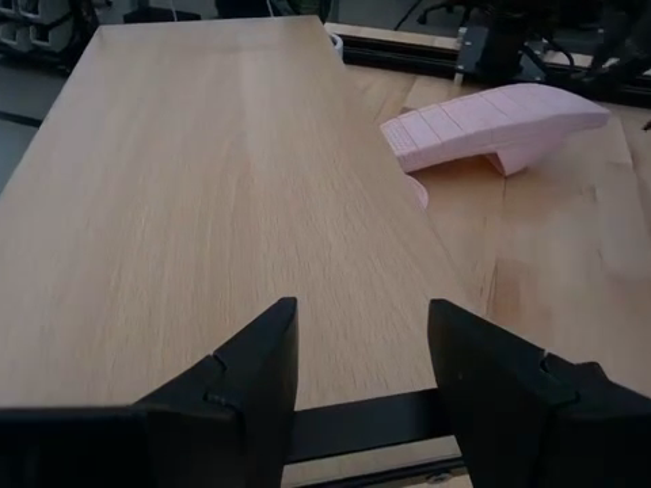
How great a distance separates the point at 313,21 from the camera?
15.73 inches

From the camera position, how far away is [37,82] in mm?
2660

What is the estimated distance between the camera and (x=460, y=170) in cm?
49.9

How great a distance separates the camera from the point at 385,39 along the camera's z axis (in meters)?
0.747

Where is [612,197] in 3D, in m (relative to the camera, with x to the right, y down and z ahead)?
(0.306, -0.050, 0.466)

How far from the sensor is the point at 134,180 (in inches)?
8.71

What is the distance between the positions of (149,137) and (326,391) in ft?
0.615

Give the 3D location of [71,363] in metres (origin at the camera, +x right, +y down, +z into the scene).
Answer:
(-0.086, 0.040, 0.146)

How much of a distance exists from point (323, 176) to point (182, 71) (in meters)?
0.170

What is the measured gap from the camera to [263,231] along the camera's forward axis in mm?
194

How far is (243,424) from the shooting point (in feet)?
0.199

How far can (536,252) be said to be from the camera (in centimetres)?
40.5

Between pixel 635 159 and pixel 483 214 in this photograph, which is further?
pixel 635 159

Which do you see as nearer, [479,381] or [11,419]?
[11,419]

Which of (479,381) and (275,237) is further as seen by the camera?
(275,237)

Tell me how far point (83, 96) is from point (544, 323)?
0.376m

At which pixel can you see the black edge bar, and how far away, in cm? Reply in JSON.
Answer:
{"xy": [364, 423], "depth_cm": 11.0}

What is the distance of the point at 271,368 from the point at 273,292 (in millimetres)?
94
